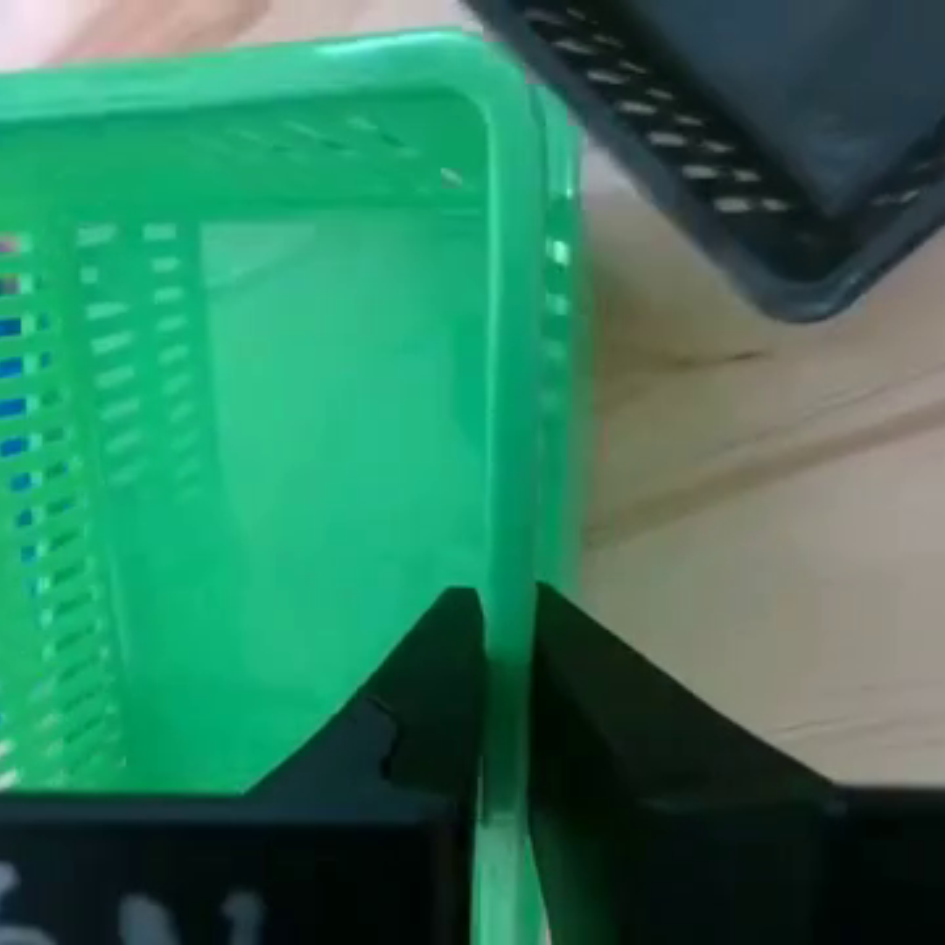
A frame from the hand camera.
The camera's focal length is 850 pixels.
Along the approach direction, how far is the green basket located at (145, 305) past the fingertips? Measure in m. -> 0.082 m
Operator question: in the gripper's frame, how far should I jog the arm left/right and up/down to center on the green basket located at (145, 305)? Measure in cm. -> 6.5 cm left and 2.7 cm up
